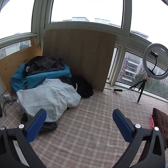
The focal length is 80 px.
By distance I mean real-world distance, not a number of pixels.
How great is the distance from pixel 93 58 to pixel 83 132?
0.43 metres

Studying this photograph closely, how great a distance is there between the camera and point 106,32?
429 millimetres

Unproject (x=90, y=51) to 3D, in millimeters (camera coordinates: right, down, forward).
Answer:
(45, -206, 484)

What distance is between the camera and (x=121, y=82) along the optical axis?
0.66 meters

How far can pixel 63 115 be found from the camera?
0.36 m

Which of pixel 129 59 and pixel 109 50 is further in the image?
pixel 129 59

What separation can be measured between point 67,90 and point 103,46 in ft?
1.14

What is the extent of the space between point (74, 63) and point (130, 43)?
0.42 meters

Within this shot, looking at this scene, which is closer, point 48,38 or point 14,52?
point 14,52

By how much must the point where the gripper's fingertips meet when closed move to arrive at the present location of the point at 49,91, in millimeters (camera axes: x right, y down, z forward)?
(-139, -9, 185)

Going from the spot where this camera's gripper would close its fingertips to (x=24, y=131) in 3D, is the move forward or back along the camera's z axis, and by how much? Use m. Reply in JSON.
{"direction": "back", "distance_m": 0.074}

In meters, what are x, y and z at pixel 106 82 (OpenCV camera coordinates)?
(0.194, -0.011, 0.665)

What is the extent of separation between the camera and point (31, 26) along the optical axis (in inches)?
17.65

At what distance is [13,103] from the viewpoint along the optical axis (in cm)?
34.1

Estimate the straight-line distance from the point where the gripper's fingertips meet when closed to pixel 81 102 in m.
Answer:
0.34

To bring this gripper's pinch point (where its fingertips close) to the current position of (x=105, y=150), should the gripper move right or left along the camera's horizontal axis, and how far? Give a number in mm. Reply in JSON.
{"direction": "right", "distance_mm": 102}

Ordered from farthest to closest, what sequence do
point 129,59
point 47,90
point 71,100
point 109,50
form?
1. point 129,59
2. point 109,50
3. point 71,100
4. point 47,90

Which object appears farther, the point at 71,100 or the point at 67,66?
the point at 67,66

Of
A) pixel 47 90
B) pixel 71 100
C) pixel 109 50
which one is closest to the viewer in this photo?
pixel 47 90

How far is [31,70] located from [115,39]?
60.0 cm

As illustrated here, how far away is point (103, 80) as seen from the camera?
0.53m

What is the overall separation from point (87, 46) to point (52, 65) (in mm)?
249

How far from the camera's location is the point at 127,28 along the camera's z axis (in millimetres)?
377

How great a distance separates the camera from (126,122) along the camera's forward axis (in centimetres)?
7.4

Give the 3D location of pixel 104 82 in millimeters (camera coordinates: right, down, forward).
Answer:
(144, -11, 534)

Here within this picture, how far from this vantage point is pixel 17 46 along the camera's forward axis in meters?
0.39

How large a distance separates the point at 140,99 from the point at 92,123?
47.9 centimetres
